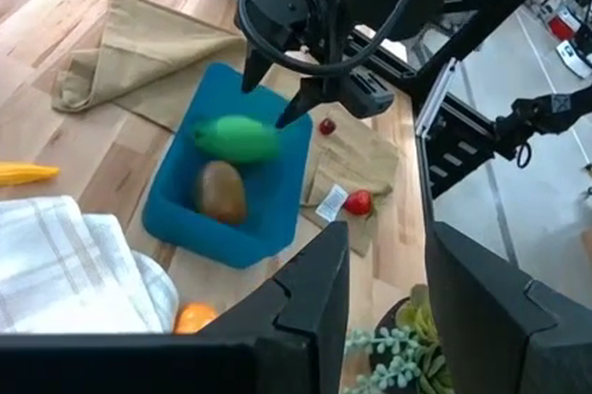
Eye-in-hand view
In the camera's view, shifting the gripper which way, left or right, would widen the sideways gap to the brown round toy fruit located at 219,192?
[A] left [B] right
[B]
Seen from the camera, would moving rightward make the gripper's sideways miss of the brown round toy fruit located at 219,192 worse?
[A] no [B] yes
[B]
